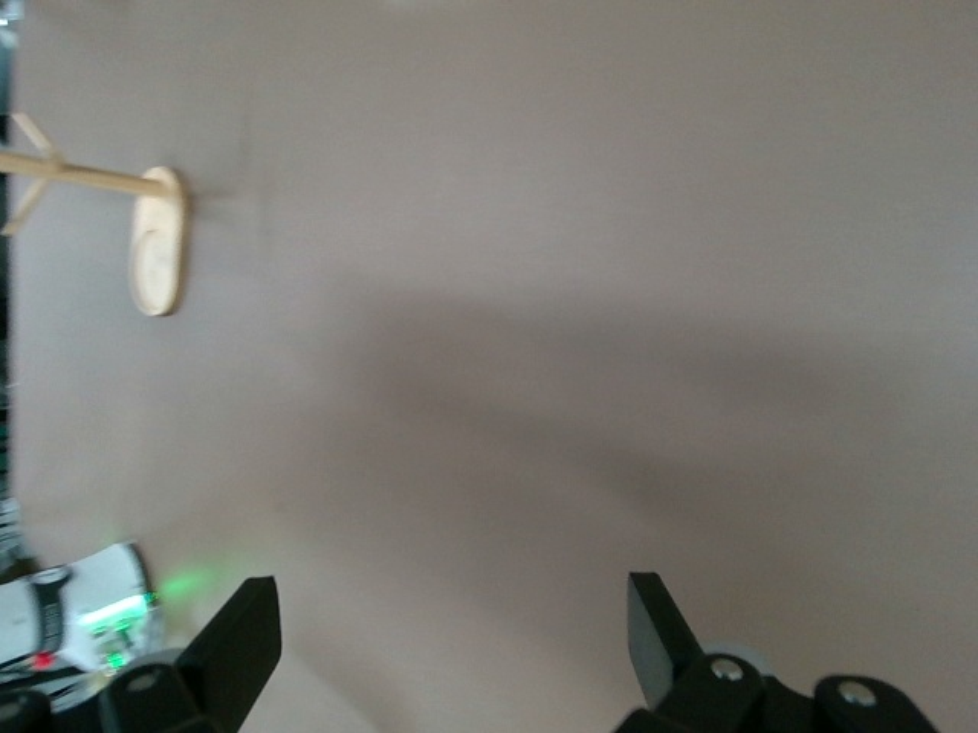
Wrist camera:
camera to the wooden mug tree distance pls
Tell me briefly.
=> Around 877mm.
